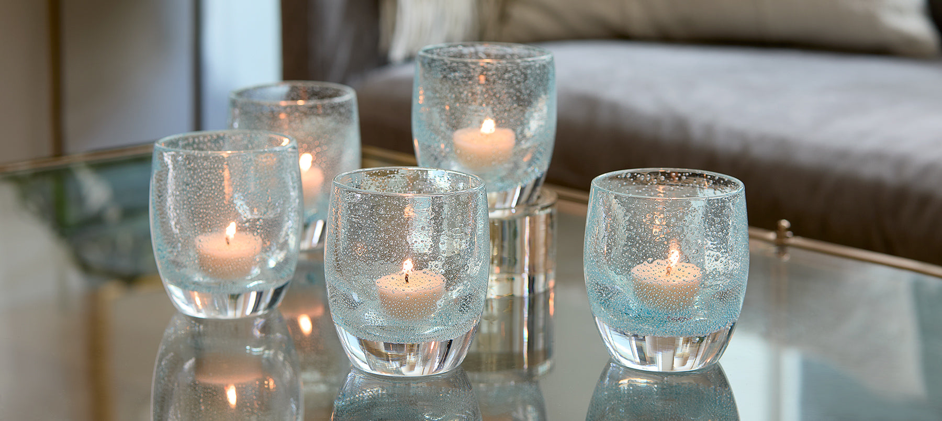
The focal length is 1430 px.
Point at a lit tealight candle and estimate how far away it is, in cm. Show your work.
Pixel: (667, 281)
Endpoints: (633, 283), (699, 280)
Apparent span = √((699 - 633)² + (283 - 280)²) = 66 px
Actual span ≈ 3.4 cm
Distance from the camera = focal length · actual span / apparent span = 1430 · 3.4 / 66 = 73.7 cm
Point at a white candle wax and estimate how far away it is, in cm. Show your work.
Pixel: (411, 292)
Endpoints: (380, 297), (444, 287)
Apparent span = √((444 - 380)² + (297 - 287)²) = 65 px
Actual span ≈ 3.2 cm
Distance from the camera = focal length · actual span / apparent span = 1430 · 3.2 / 65 = 70.4 cm
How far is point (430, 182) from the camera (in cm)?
76.8
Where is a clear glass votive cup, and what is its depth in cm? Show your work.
Pixel: (407, 266)
Endpoints: (403, 374), (409, 167)
Apparent span = √((409 - 403)² + (374 - 167)²) = 207 px
Actual span ≈ 10.4 cm
Distance from the camera = focal length · actual span / apparent span = 1430 · 10.4 / 207 = 71.8 cm
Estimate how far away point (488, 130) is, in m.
0.912
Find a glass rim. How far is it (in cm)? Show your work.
Pixel: (722, 176)
Endpoints: (593, 180), (745, 187)
Apparent span = √((745 - 593)² + (187 - 180)²) = 152 px
Actual span ≈ 8.0 cm
Distance from the camera = focal length · actual span / apparent span = 1430 · 8.0 / 152 = 75.3 cm
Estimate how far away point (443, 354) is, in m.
0.737
